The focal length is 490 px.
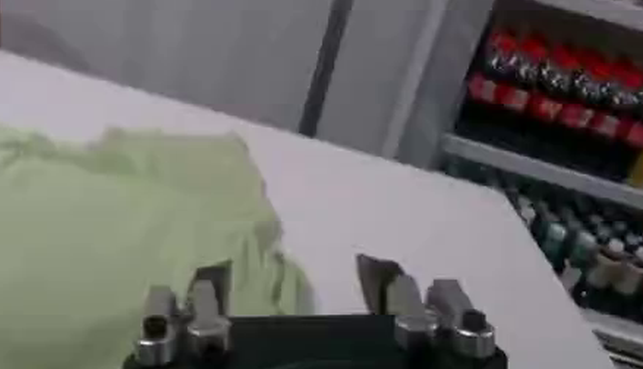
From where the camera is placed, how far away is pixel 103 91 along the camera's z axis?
0.652 metres

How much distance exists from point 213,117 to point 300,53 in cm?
109.1

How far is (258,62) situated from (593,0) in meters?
1.062

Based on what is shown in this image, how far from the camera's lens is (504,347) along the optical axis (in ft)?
1.354

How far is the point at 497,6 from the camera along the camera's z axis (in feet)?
2.970

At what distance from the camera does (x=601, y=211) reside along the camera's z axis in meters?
1.363

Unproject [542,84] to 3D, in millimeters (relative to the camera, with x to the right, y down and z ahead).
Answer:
(477, -218, 1078)

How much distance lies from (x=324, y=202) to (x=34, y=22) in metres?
1.693

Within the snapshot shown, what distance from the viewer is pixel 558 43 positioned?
3.925 ft

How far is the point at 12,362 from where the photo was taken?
0.266 meters

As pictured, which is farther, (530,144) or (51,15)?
(51,15)

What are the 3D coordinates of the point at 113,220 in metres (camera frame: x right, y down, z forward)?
(-0.179, 0.031, 0.405)

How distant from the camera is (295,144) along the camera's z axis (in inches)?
26.44

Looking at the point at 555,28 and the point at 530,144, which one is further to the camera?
the point at 555,28

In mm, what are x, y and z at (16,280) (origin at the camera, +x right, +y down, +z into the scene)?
(-210, 66, 319)

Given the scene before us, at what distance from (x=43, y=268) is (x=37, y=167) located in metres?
0.148

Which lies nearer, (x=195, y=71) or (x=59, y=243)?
(x=59, y=243)

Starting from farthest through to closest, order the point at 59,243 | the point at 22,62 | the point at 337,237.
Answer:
1. the point at 22,62
2. the point at 337,237
3. the point at 59,243

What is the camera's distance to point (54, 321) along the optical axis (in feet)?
0.979

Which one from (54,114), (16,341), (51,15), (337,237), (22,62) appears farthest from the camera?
(51,15)

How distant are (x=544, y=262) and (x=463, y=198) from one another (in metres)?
0.137

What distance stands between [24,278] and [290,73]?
148.3cm

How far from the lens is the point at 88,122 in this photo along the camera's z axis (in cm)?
55.9
